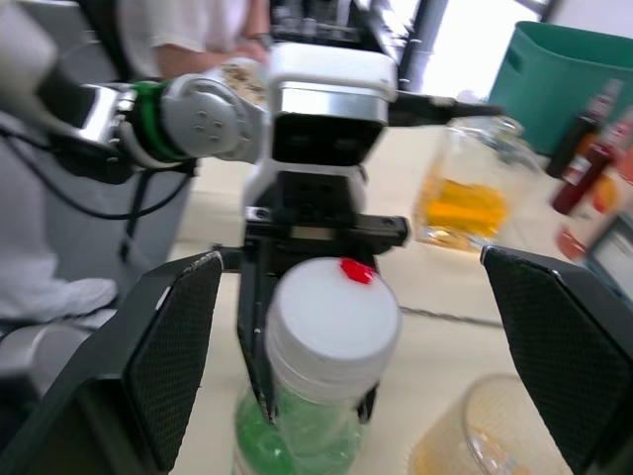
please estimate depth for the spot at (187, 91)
Approximately 25.1 cm.

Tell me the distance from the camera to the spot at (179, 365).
Approximately 7.2 cm.

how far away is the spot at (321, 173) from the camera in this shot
Approximately 18.0 cm.

